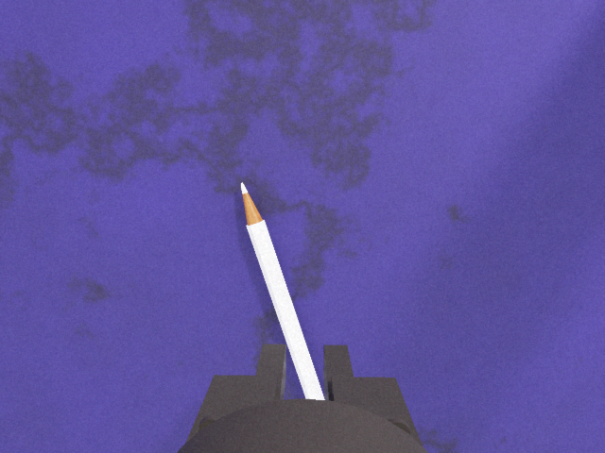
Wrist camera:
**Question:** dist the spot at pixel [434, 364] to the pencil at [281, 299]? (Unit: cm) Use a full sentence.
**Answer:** The segment joining the spot at pixel [434, 364] and the pencil at [281, 299] has a length of 8.1 cm.

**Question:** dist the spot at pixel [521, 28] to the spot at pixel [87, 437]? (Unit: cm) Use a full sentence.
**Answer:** The segment joining the spot at pixel [521, 28] and the spot at pixel [87, 437] has a length of 26.3 cm.

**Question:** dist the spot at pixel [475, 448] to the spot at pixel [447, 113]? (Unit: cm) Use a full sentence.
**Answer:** The segment joining the spot at pixel [475, 448] and the spot at pixel [447, 113] has a length of 16.3 cm.

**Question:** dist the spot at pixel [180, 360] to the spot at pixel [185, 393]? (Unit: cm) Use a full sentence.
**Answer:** The segment joining the spot at pixel [180, 360] and the spot at pixel [185, 393] has a length of 1.6 cm.

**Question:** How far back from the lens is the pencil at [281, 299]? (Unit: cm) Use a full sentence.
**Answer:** From the lens, the pencil at [281, 299] is about 16.1 cm away.

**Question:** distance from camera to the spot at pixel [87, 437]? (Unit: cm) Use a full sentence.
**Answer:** The camera sees the spot at pixel [87, 437] at a depth of 17.3 cm.

